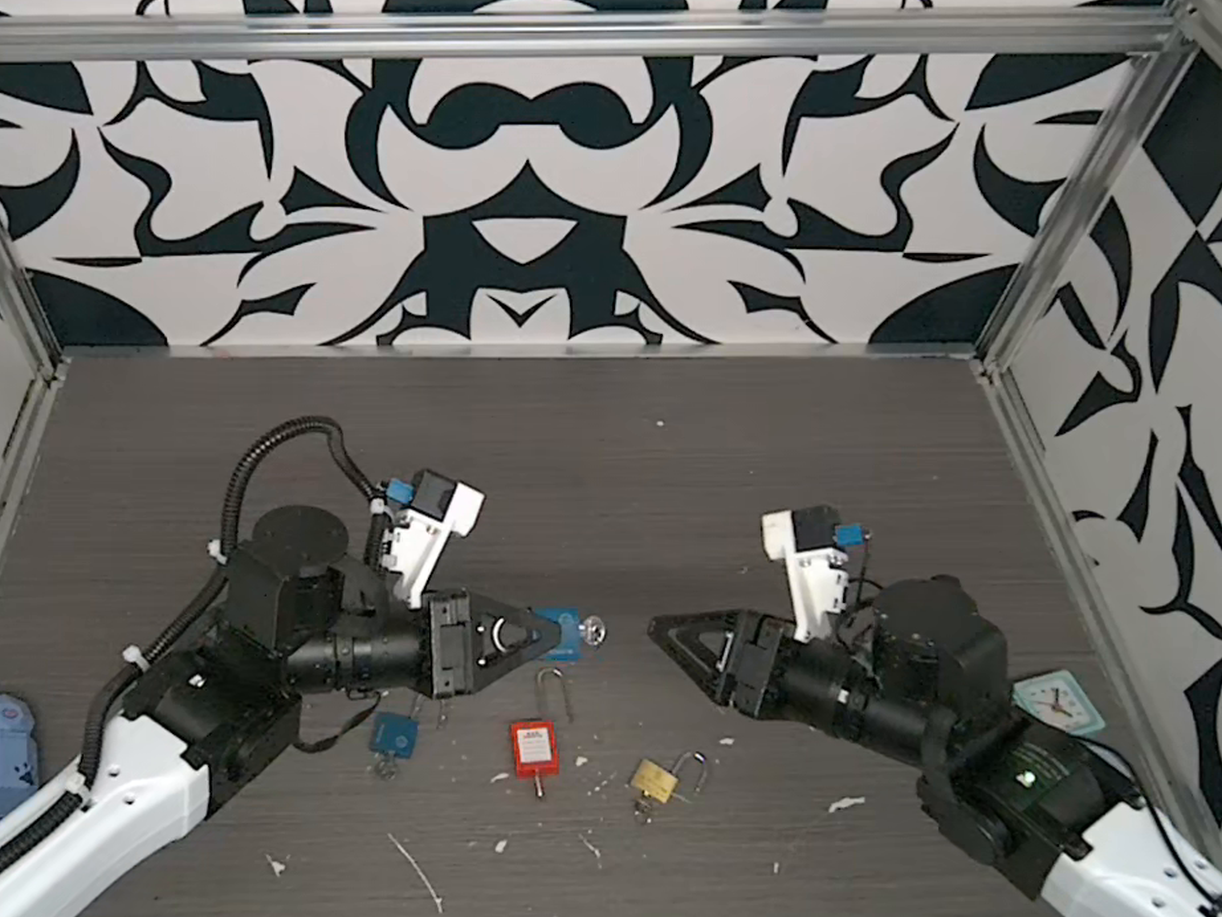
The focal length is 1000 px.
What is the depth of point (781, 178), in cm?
111.0
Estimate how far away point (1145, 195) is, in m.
1.022
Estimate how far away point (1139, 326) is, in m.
1.031
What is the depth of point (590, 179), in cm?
110.4
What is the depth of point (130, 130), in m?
1.050
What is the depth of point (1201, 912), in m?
0.487
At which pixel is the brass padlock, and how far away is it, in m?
(659, 782), 0.897 m
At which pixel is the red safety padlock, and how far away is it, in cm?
(534, 746), 90.3 cm
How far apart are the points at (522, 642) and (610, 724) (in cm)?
28.5
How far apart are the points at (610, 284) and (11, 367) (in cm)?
75.0
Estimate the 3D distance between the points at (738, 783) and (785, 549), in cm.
32.1
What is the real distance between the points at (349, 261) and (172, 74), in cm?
27.7
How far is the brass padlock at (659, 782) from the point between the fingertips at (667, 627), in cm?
23.0
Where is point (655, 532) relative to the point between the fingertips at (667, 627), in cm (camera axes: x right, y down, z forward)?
-2.0, -7.5, -6.2
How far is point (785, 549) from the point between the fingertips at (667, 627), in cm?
10.8
